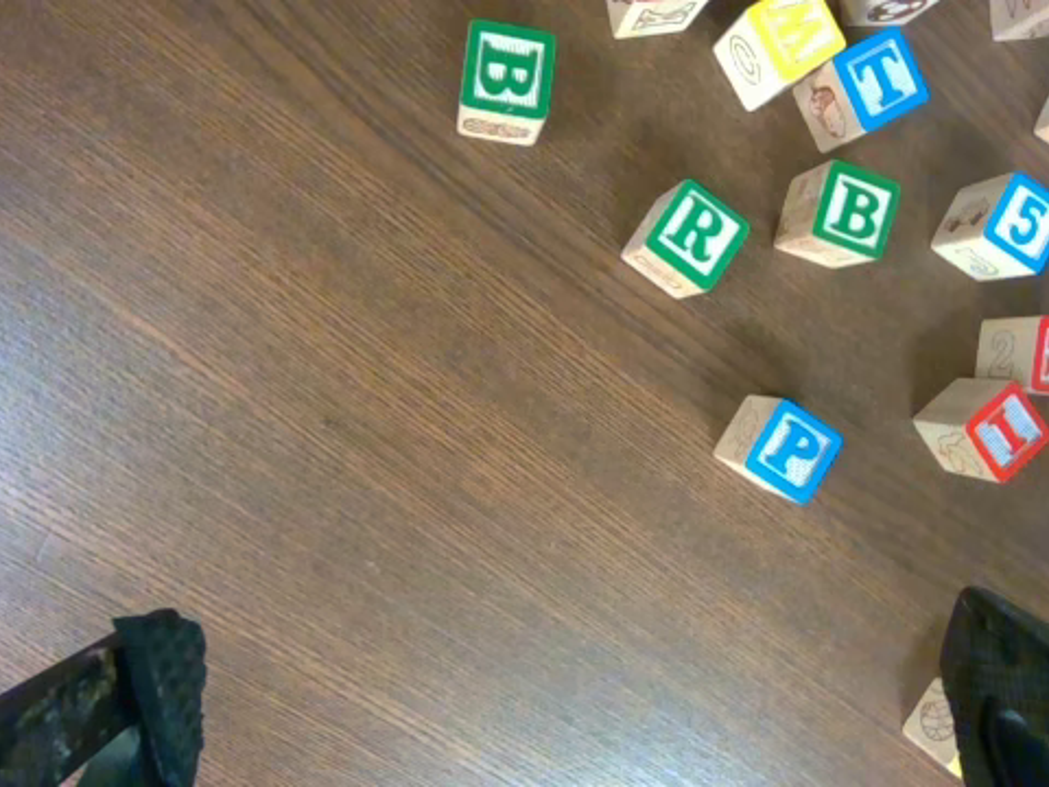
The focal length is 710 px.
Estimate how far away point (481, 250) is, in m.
0.274
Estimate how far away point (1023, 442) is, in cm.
28.0
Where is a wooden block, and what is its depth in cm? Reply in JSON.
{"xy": [1004, 221], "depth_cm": 27.3}
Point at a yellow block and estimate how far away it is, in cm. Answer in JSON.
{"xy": [785, 36], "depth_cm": 25.6}
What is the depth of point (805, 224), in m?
0.270
